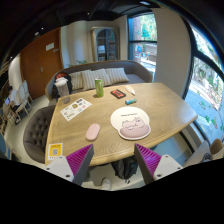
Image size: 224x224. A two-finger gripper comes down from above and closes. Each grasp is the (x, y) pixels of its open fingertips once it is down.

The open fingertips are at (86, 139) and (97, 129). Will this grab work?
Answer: No

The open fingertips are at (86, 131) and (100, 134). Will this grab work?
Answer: Yes

